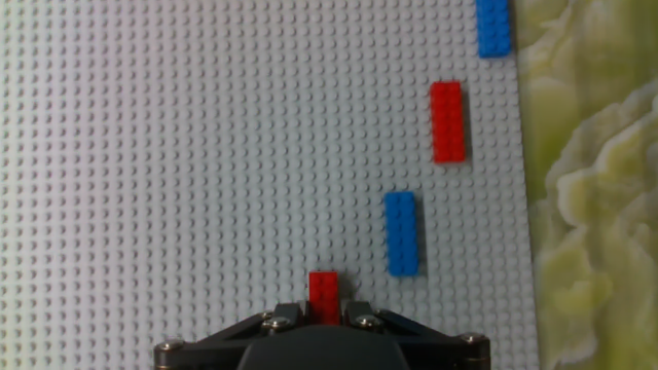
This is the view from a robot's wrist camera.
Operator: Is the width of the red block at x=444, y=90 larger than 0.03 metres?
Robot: No.
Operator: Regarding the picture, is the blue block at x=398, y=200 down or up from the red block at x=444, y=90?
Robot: Down.
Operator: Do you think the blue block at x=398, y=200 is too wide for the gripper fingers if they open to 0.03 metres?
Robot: No.
